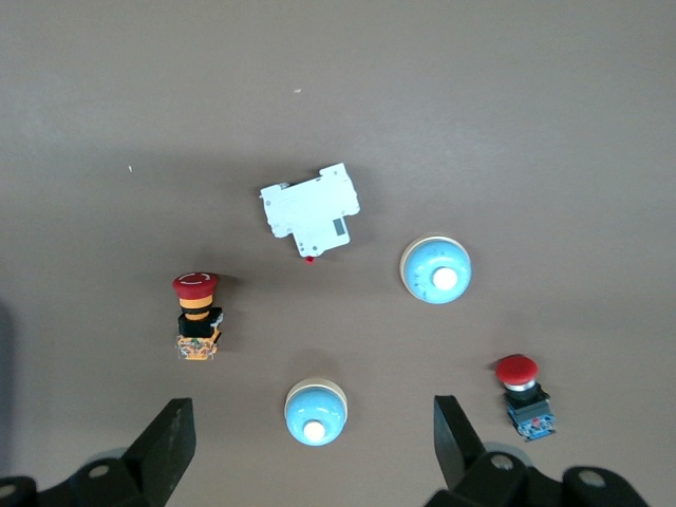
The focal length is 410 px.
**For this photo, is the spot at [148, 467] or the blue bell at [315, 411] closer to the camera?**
the spot at [148, 467]

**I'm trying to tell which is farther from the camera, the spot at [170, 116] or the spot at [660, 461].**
the spot at [660, 461]

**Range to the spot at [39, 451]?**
43.2 cm

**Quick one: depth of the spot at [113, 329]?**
40.1 cm

